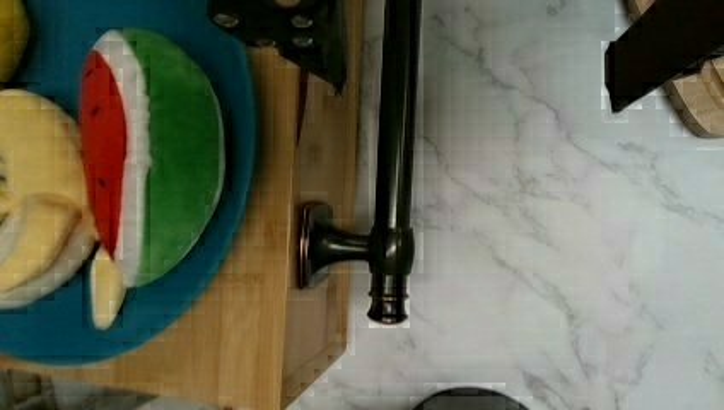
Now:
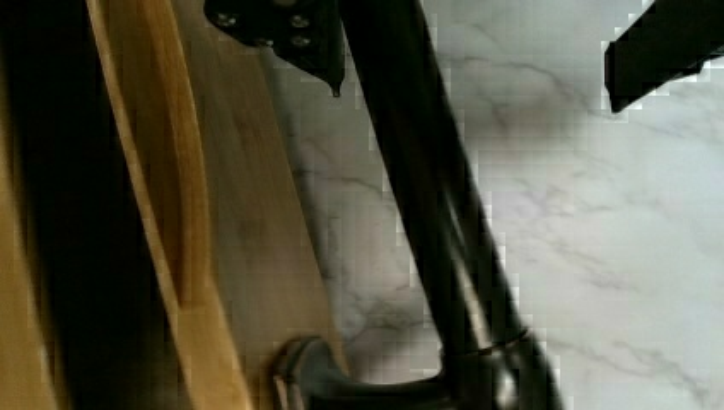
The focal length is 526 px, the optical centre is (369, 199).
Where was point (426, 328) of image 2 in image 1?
[434, 232]
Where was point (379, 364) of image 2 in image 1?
hidden
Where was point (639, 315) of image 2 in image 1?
[554, 263]
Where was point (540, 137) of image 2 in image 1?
[535, 147]
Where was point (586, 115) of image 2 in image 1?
[566, 144]
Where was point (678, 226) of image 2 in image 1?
[595, 222]
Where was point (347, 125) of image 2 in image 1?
[428, 105]
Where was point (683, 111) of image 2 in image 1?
[623, 159]
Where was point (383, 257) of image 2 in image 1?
[424, 186]
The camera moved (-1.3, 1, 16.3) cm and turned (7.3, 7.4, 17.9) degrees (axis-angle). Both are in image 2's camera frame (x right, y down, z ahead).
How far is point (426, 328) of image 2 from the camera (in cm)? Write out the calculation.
In image 1: (434, 232)
Lens distortion: small
Corrected for the turn = (434, 232) rotated by (-7.3, -7.4, -17.9) degrees = (385, 287)
Disparity in x = 385 - 426 = -41 px
Pixels from centre = 385 - 369 = 16 px
Depth = (focal length * move right - pixels from centre * move ahead) / disparity = (526 * (-1.3) - 16 * 16.3) / (-41) = (-683.8 - 260.8) / (-41) = -944.6 / (-41) = 23.0 cm
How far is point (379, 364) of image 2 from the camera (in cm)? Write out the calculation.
In image 1: hidden, so can't triangulate
Depth: about 22.3 cm
